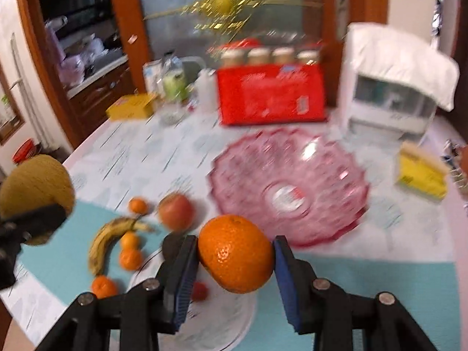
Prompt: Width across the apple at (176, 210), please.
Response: 6.6 cm

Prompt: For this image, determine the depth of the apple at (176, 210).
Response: 35.8 cm

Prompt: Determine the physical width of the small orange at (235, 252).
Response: 4.1 cm

